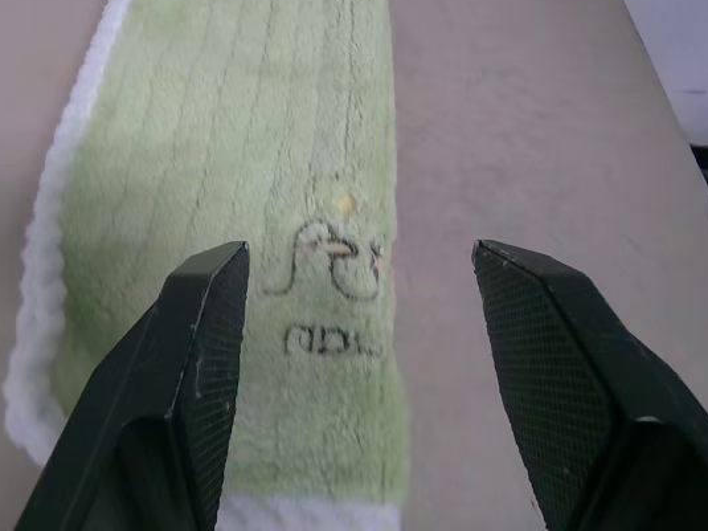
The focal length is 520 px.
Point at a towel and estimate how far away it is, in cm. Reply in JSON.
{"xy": [228, 117], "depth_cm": 19.2}
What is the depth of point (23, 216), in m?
0.162
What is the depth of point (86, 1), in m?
0.225
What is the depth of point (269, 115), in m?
0.195
